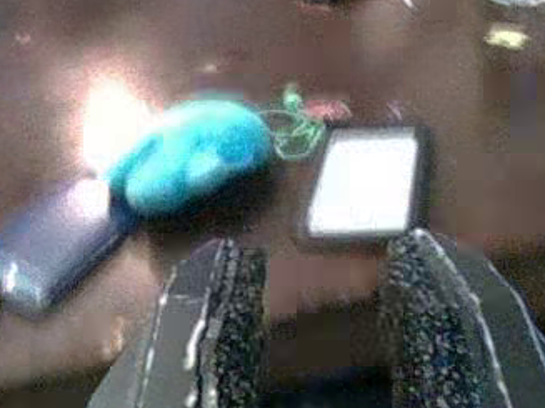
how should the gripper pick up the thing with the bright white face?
grip it gently by its dark edges and avoid pressing on the white face.
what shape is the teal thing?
it's a rounded, elongated oval.
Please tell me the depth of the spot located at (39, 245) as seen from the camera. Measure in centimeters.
35.1cm
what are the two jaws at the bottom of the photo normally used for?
gripping and picking things up
